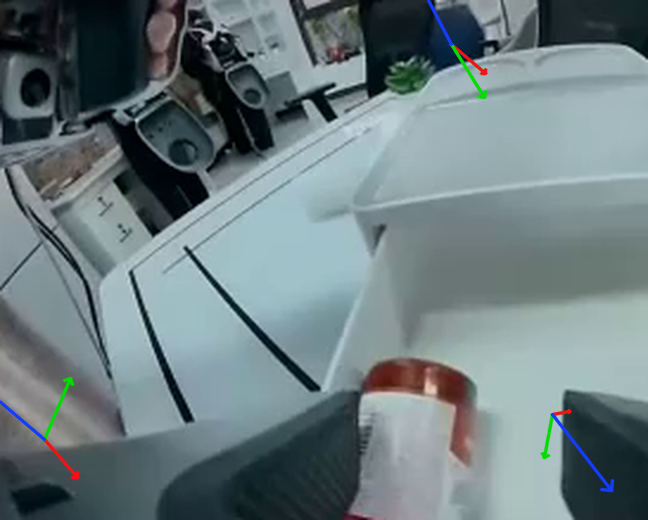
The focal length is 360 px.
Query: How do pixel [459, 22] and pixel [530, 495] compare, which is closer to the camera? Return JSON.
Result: {"estimate": "pixel [530, 495]"}
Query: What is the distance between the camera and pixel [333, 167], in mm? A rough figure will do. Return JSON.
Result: {"estimate_mm": 457}
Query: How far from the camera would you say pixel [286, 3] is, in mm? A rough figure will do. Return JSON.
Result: {"estimate_mm": 3856}
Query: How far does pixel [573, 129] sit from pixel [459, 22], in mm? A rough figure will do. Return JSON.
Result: {"estimate_mm": 2134}
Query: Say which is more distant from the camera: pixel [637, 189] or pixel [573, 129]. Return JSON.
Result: {"estimate": "pixel [573, 129]"}
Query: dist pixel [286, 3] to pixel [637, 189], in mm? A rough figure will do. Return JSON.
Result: {"estimate_mm": 4858}
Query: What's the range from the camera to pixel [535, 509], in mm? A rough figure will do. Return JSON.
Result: {"estimate_mm": 105}
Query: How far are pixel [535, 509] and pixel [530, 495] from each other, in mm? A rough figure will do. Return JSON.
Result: {"estimate_mm": 6}
